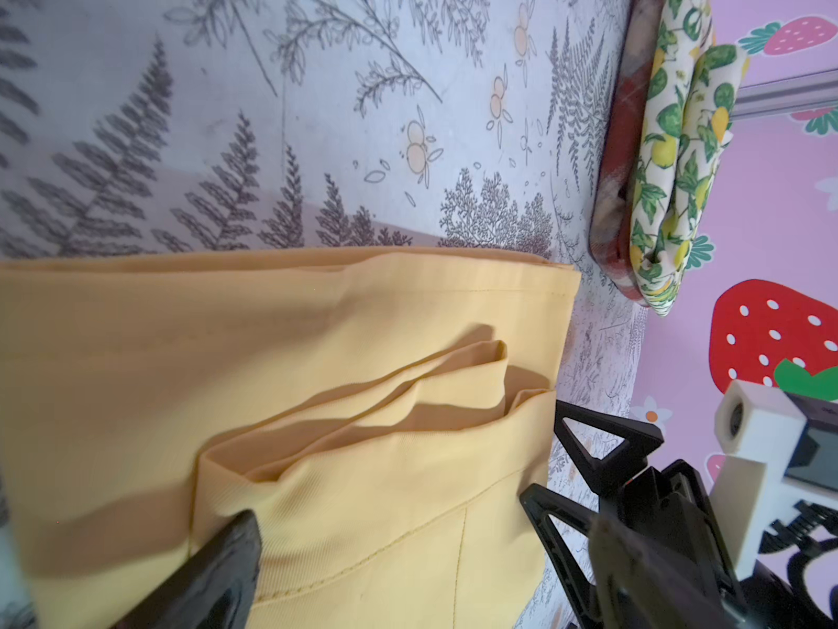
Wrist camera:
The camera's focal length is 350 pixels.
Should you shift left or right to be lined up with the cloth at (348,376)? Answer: left
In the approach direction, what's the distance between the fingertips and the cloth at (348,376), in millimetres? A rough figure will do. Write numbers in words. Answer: thirty-six millimetres
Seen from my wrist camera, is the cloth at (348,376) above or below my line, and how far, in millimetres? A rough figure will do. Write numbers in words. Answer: up by twenty-three millimetres
